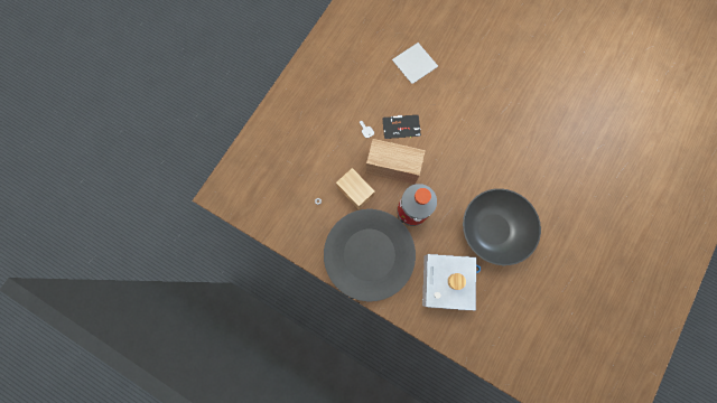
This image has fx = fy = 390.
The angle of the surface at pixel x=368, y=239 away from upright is 90°.
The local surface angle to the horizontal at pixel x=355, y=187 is 0°.
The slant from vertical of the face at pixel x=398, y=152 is 90°.
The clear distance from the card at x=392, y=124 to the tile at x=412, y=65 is 8 centimetres.
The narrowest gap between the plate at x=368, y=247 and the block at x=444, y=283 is 2 centimetres.
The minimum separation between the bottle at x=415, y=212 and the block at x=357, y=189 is 6 centimetres.
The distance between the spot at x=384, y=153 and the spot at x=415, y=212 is 15 centimetres.
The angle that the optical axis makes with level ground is 78°.
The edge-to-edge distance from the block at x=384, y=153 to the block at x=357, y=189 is 2 centimetres.
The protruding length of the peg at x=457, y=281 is 2 centimetres.
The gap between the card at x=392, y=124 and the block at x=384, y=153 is 3 centimetres.
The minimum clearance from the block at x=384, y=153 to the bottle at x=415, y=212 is 3 centimetres.
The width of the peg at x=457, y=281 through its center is 3 centimetres.
